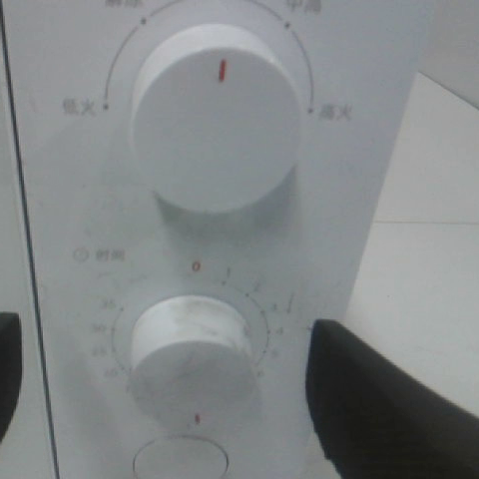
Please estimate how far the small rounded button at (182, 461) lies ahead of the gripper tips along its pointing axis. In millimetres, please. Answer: 38 millimetres
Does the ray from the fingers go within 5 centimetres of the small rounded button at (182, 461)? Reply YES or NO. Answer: NO
